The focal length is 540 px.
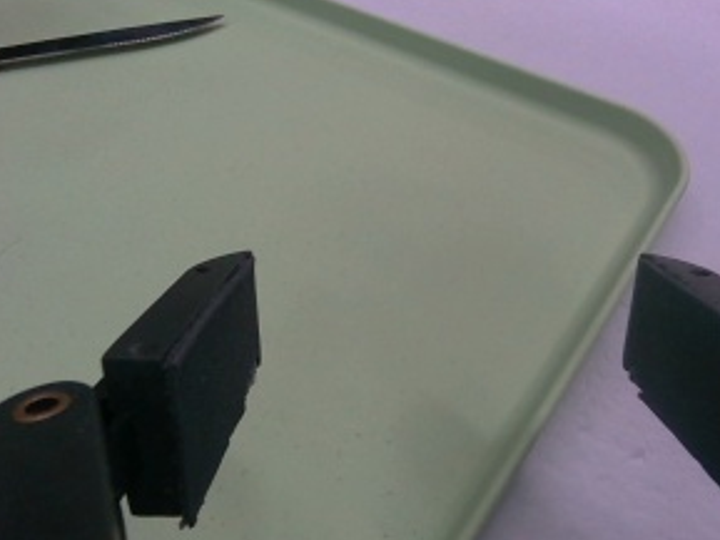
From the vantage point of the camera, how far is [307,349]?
0.164m

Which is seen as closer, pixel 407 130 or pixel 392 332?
pixel 392 332

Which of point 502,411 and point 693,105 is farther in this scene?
point 693,105

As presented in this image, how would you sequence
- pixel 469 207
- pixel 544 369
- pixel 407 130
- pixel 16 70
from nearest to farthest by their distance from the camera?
1. pixel 544 369
2. pixel 469 207
3. pixel 407 130
4. pixel 16 70

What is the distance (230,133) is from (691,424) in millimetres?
195

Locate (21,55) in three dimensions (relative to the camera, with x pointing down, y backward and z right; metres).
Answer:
(-0.101, -0.261, -0.159)

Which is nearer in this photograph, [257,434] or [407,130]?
[257,434]

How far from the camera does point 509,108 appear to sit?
22.6cm

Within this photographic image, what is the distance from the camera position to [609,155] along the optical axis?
0.206 metres

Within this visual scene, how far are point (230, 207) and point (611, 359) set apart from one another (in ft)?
0.455

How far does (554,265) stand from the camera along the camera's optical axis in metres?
0.178

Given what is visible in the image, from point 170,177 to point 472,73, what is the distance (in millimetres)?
135

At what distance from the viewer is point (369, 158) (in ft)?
0.699

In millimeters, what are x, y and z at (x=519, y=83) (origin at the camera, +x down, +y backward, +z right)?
(-80, -225, 68)

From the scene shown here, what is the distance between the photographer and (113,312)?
0.573 feet

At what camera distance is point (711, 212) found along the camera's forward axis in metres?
0.192

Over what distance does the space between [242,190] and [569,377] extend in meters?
0.132

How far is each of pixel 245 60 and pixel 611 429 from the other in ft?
0.720

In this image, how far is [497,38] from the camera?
269 mm

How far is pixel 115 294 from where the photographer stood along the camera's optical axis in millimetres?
178

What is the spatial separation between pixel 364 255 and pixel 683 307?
113 millimetres

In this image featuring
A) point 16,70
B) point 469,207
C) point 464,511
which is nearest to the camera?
point 464,511

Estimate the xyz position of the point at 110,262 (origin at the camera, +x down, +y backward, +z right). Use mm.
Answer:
(-3, -187, -83)
